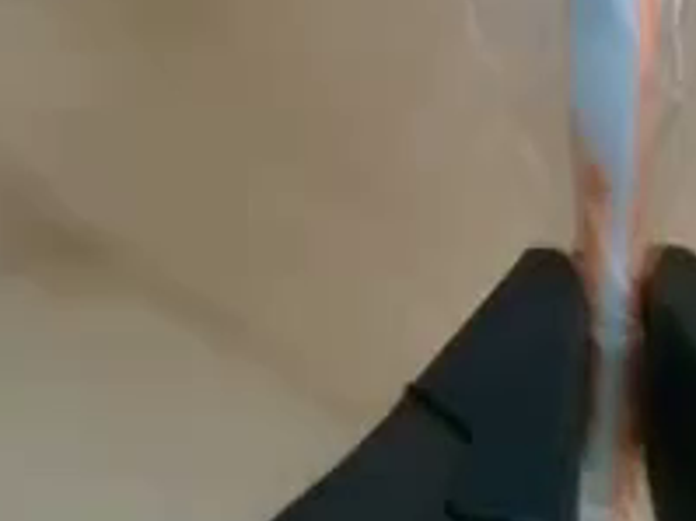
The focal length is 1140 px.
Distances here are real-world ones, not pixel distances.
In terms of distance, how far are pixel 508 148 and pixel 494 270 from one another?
0.015 m

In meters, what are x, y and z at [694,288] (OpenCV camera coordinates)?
(0.029, 0.002, 0.093)

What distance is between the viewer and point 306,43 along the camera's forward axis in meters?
0.129

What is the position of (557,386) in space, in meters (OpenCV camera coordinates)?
(0.014, 0.008, 0.077)

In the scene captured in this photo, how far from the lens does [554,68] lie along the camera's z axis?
13.3cm

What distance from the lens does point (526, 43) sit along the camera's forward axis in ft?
0.433

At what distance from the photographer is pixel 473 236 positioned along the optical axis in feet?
0.451

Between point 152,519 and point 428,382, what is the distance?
7.2 cm

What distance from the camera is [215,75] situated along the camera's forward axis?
0.421 feet

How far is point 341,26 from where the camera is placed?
0.422 ft

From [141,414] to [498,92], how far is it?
0.180ft

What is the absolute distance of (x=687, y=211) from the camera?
0.141 meters

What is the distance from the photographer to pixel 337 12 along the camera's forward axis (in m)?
0.128

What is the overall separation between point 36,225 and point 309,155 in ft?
0.099

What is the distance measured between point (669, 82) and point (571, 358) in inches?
2.56

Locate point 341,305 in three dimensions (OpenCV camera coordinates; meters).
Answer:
(0.000, 0.005, 0.138)

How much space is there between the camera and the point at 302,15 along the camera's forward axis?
128 millimetres

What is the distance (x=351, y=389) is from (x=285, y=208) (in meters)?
0.024
